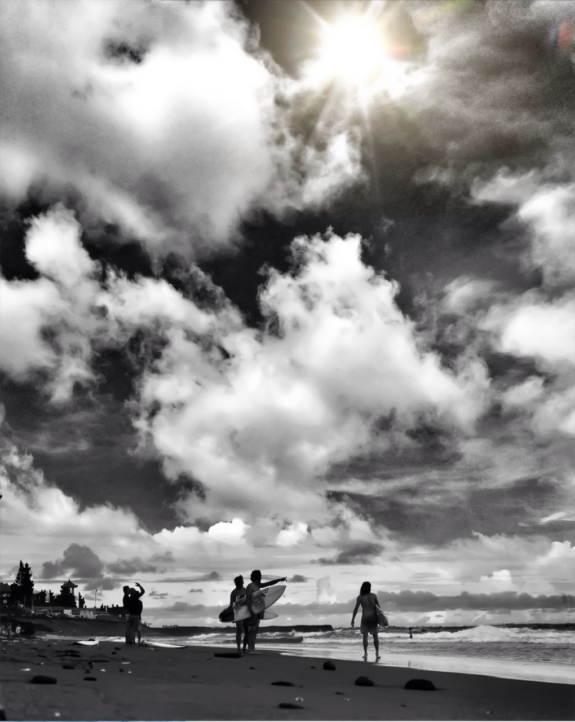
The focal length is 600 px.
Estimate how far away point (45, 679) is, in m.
4.629
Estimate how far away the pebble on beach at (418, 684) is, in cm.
606.2
